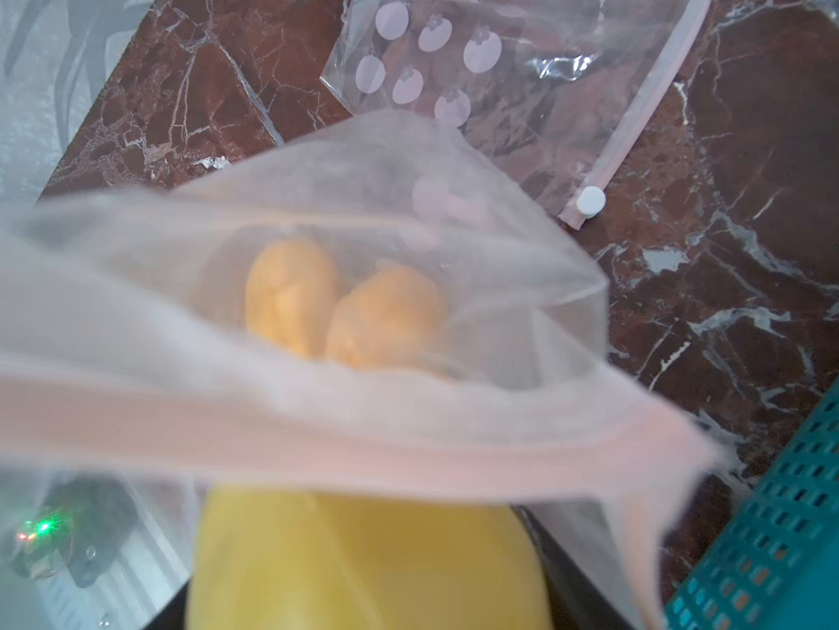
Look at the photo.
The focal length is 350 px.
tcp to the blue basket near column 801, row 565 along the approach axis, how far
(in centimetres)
0.7 centimetres
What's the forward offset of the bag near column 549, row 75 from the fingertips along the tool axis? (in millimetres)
206 millimetres
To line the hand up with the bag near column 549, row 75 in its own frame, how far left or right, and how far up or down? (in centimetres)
right: 10.3 centimetres, up: 11.7 centimetres
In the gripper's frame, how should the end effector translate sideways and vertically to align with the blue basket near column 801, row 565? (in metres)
right: 0.132 metres, down: 0.028 metres
